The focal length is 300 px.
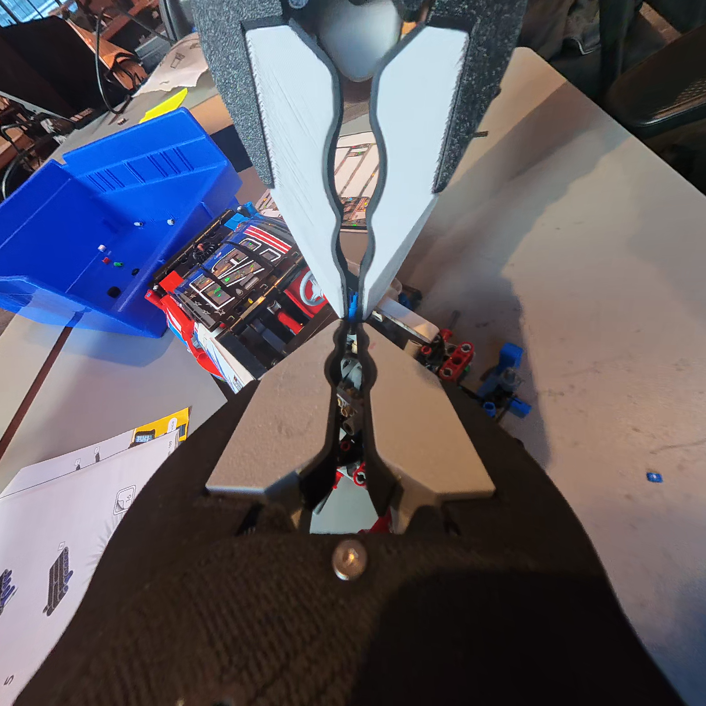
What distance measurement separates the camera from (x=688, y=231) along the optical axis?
0.540 ft

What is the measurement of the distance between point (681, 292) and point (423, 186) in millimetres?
152

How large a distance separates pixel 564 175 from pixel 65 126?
73.5cm

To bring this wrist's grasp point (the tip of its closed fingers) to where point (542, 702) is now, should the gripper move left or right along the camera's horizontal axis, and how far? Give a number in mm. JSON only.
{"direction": "right", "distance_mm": 24}

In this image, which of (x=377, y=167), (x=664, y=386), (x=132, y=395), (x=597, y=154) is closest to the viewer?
(x=664, y=386)

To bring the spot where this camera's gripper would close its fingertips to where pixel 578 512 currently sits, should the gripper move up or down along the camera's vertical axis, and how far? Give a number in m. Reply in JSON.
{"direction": "down", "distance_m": 0.082}

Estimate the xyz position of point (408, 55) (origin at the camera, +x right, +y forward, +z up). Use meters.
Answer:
(0.016, 0.086, 0.086)

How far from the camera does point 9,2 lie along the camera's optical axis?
3884 millimetres

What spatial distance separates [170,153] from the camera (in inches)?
12.92

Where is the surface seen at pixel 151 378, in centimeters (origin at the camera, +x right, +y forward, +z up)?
(-18.0, 26.4, -2.3)

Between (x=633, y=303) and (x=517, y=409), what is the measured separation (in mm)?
86

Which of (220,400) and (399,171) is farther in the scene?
(220,400)

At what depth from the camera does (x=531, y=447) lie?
0.462 feet

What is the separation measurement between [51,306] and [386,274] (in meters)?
0.312

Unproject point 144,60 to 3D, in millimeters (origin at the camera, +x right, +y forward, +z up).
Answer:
(-446, 634, 626)

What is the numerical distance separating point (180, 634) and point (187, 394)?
226mm

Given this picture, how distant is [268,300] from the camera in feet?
0.518

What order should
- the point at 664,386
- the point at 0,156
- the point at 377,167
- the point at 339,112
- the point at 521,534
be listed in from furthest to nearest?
the point at 0,156 → the point at 377,167 → the point at 664,386 → the point at 339,112 → the point at 521,534

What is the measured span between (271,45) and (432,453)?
0.123 metres

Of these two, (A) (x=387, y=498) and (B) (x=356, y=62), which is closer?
(A) (x=387, y=498)

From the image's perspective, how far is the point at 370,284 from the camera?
5.10 inches

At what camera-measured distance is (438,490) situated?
0.064 m

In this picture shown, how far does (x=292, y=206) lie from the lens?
0.113 m

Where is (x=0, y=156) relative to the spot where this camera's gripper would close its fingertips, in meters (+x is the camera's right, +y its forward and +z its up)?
(-1.571, 1.167, 0.862)

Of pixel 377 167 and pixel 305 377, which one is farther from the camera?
pixel 377 167

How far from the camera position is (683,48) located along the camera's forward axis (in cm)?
22.5

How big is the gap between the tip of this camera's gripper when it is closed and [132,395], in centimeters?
23.0
